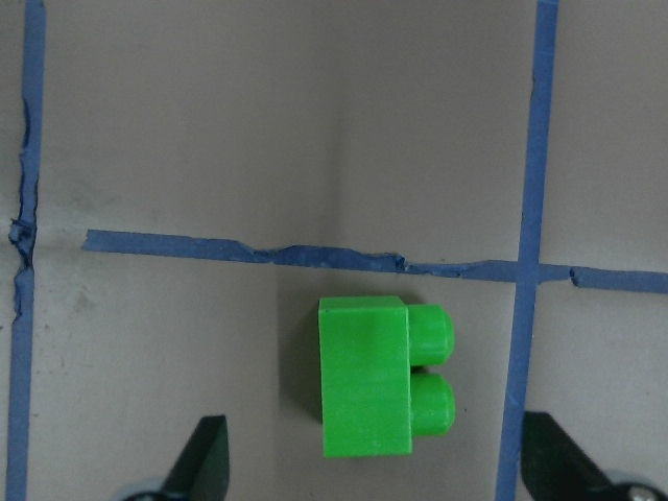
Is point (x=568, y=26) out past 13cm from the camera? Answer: Yes
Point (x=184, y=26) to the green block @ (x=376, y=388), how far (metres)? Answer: About 0.186m
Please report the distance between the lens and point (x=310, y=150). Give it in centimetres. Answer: About 22.9cm
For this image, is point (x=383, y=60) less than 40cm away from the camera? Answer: Yes
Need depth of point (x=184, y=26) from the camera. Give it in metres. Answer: About 0.226m
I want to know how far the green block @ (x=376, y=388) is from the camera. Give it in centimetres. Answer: About 20.2cm
